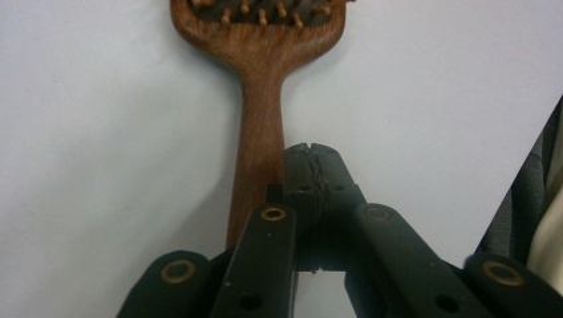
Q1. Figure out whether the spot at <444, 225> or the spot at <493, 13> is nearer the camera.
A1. spot at <444, 225>

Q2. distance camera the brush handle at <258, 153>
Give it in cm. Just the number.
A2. 11.9

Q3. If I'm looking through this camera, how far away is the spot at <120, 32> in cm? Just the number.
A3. 13.9

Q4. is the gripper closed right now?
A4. yes, its two fingertips are together.

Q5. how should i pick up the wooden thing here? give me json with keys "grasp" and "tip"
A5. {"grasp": "open the jaws and close them across the narrow handle", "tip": "keep clear of the bristles and grip firmly so it doesn't twist"}

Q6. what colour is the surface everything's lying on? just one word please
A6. white

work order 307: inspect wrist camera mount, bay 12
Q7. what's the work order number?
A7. the work order number is 307.

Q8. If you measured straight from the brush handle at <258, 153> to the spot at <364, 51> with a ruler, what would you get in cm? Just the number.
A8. 8.4

